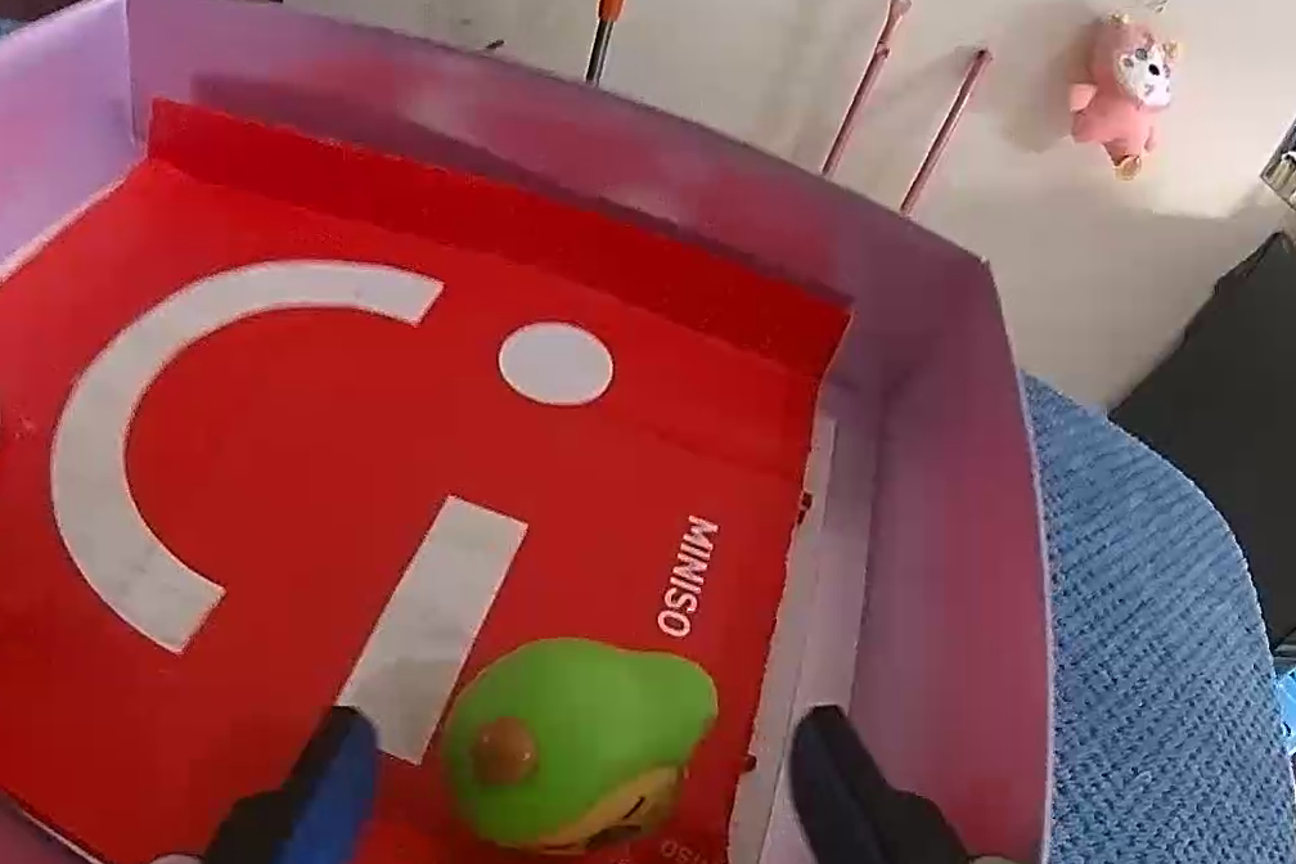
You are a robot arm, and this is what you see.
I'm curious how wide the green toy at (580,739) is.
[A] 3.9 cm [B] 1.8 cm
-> A
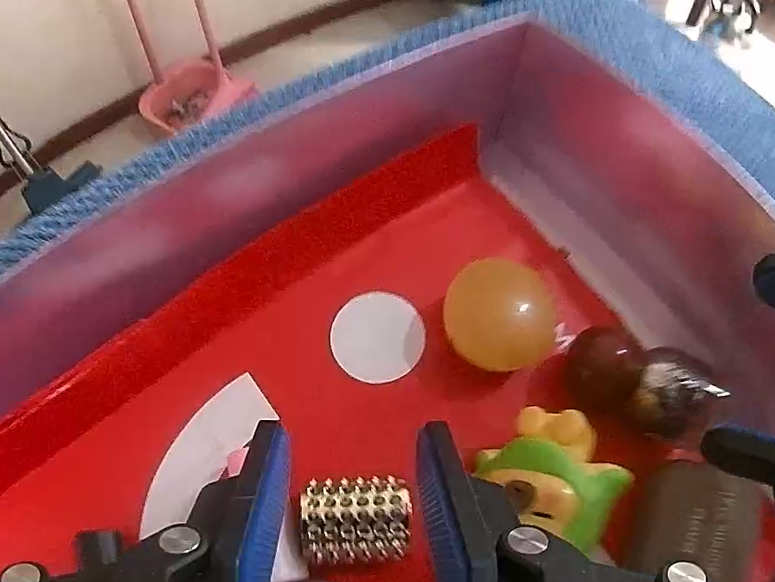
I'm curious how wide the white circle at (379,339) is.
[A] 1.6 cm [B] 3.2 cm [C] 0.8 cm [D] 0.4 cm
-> B
